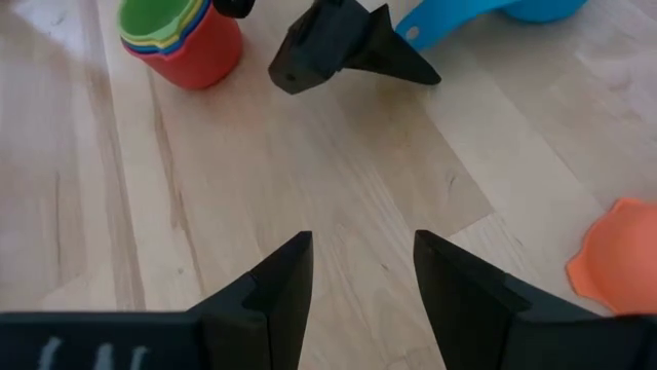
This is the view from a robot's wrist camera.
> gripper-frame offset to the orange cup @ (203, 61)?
Left: 10.6 centimeters, up: 5.7 centimeters, forward: 16.9 centimeters.
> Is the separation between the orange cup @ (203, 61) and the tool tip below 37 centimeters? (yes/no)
Yes.
